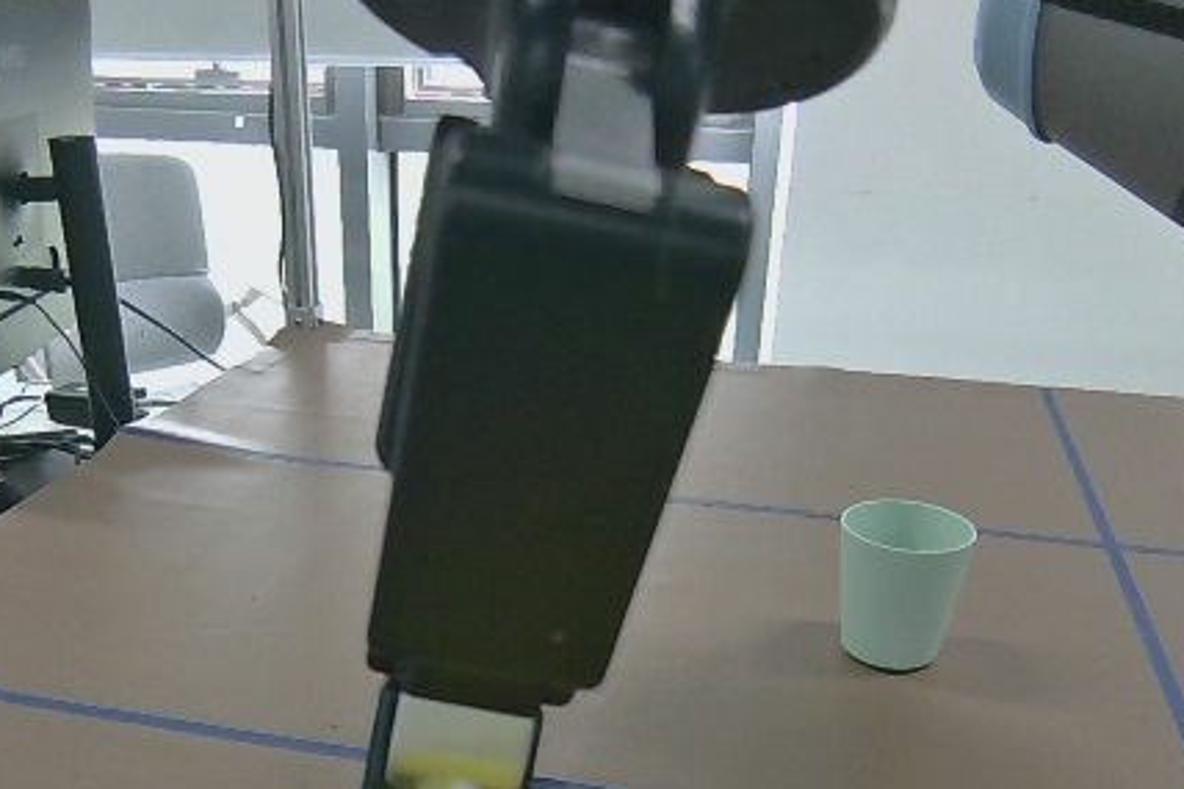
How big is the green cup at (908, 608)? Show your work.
True size ≈ 10.5 cm
Endpoints: (908, 502), (908, 671)
Size in the image = 671 - 502 = 169 px
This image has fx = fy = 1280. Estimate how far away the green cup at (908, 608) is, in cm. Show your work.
Distance from the camera = focal length · true size / size in the image = 1280 · 10.5 / 169 = 79.5 cm
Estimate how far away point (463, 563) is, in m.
0.178
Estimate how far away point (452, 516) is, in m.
0.174
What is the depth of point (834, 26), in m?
0.178
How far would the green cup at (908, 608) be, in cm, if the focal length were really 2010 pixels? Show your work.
Distance from the camera = focal length · true size / size in the image = 2010 · 10.5 / 169 = 124.9 cm
